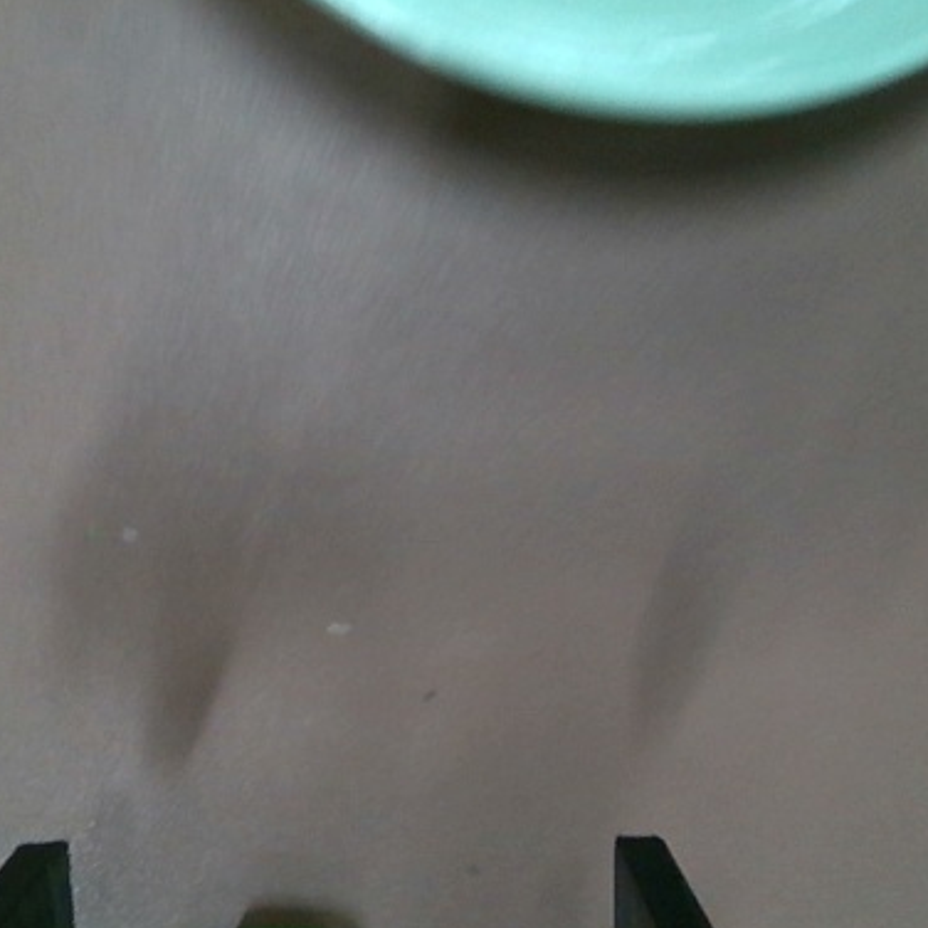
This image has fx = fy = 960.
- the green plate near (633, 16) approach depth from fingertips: 17 millimeters
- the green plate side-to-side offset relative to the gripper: 50 millimeters right
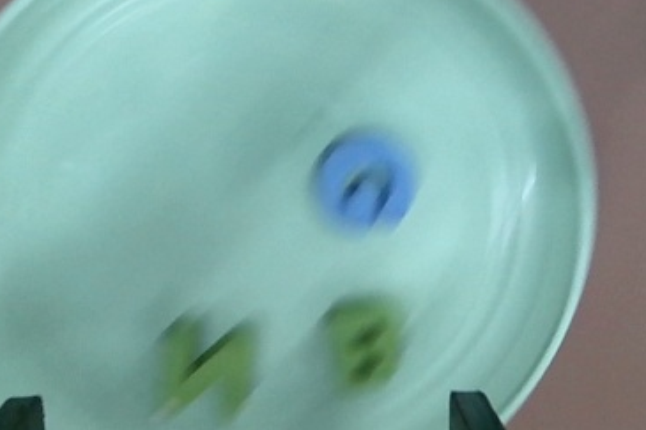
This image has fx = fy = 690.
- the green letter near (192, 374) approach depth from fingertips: 65 millimeters
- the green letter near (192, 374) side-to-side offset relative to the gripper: 22 millimeters left
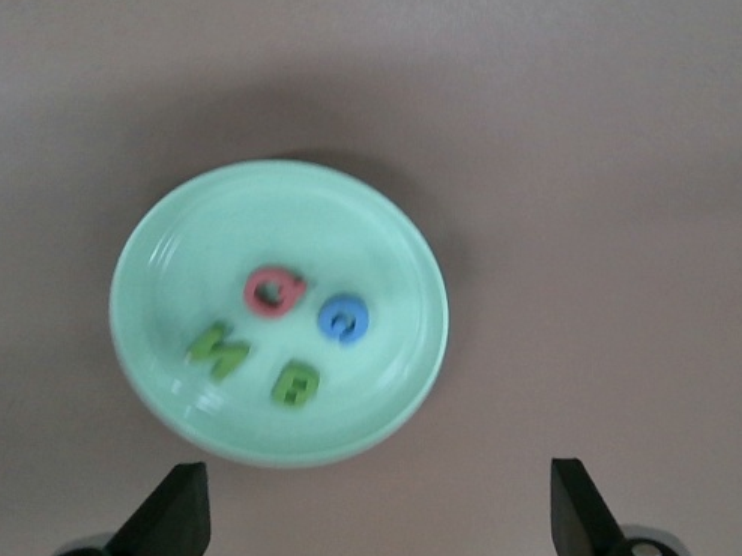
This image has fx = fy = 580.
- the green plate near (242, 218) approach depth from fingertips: 191 millimeters
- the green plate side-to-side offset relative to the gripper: 92 millimeters left
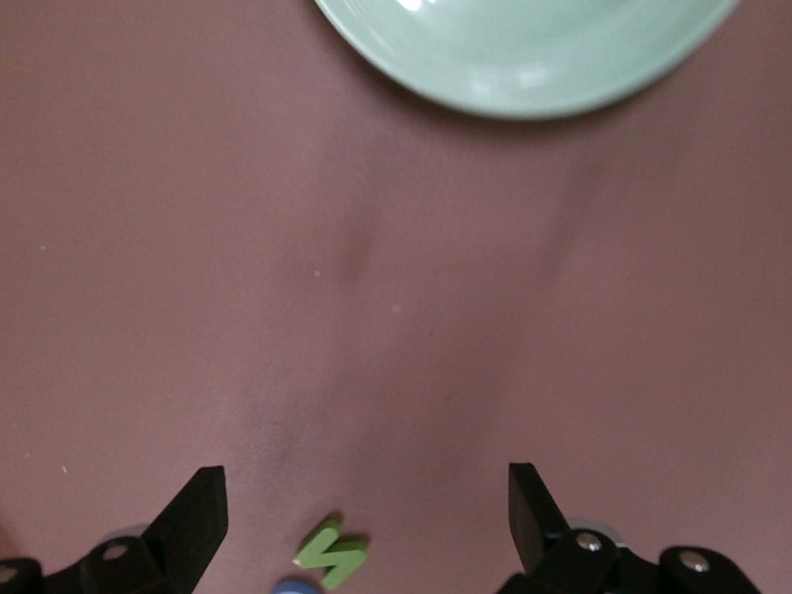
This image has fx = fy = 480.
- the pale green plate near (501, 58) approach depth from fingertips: 57 millimeters
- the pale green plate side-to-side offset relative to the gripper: 55 millimeters right
